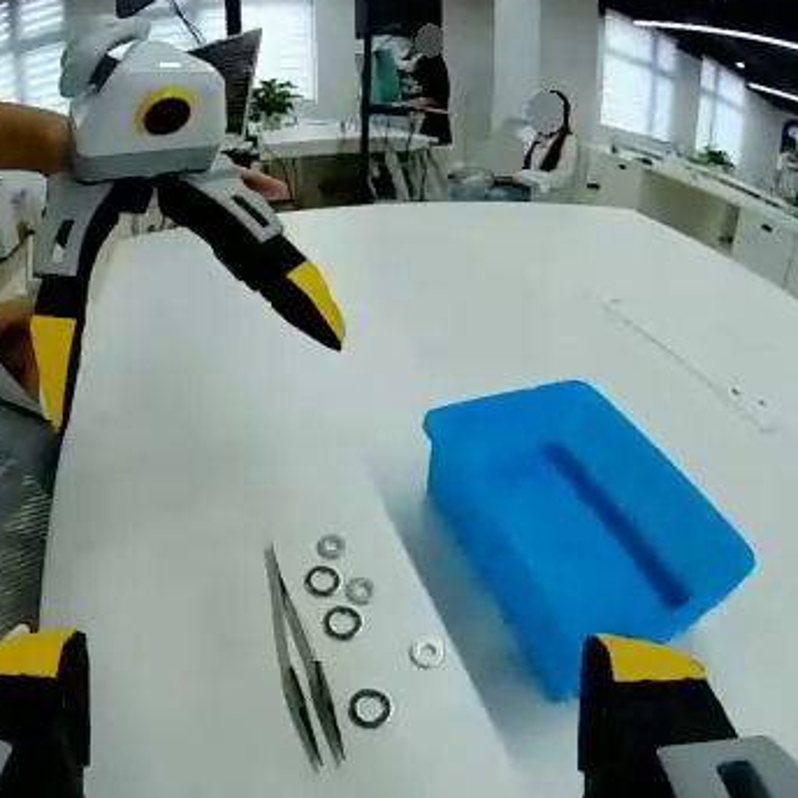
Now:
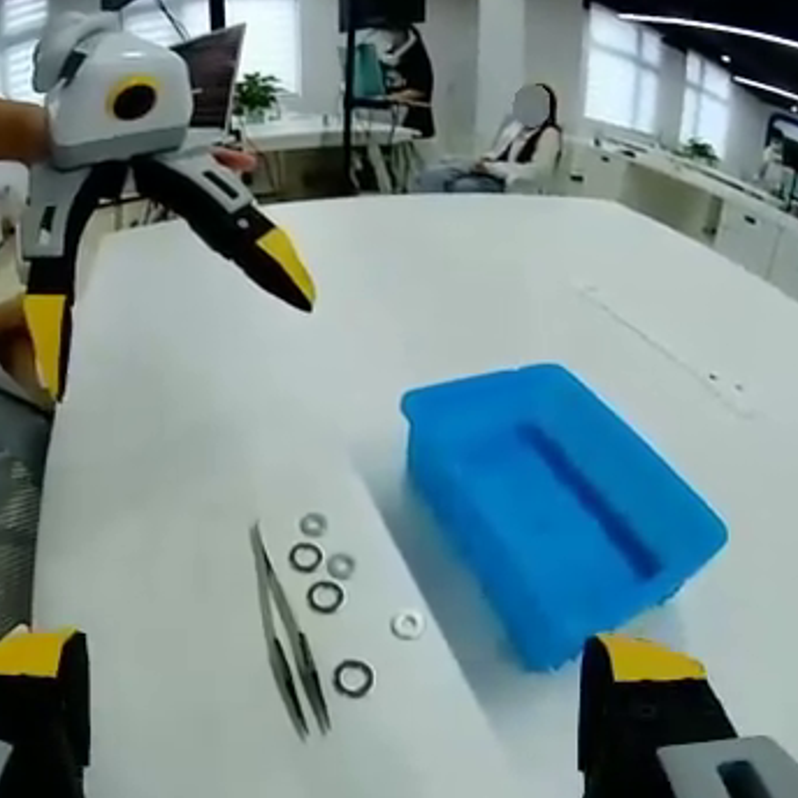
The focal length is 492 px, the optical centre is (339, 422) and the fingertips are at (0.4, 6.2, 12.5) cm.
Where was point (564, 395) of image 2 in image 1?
[590, 413]
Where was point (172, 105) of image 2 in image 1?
[206, 122]
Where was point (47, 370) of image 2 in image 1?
[51, 397]
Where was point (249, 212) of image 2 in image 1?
[280, 242]
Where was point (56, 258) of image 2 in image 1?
[69, 277]
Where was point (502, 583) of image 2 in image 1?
[524, 609]
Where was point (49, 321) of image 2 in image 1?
[57, 346]
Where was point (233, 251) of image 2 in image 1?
[260, 282]
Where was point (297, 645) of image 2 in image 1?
[312, 673]
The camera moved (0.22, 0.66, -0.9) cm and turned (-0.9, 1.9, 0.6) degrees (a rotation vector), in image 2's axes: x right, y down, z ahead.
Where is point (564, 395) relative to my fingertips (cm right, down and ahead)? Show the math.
Same point in image 1: (590, 413)
Lens distortion: too large to triangulate
Estimated depth: about 30.1 cm
Right of the camera: about 14.9 cm
Down from the camera: about -1.8 cm
From the fingertips = (right, down, depth) - fingertips = (14.9, -1.8, 30.1) - (0.4, 6.2, 12.5) = (14.5, -8.0, 17.6) cm
If I closed now, would that point be between the fingertips? no
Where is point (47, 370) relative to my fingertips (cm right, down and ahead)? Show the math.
Same point in image 1: (51, 397)
Lens distortion: too large to triangulate
Estimated depth: about 21.3 cm
Right of the camera: about -14.5 cm
Down from the camera: about -2.6 cm
From the fingertips = (right, down, depth) - fingertips = (-14.5, -2.6, 21.3) - (0.4, 6.2, 12.5) = (-14.9, -8.8, 8.8) cm
If I closed now, would that point be between the fingertips? no
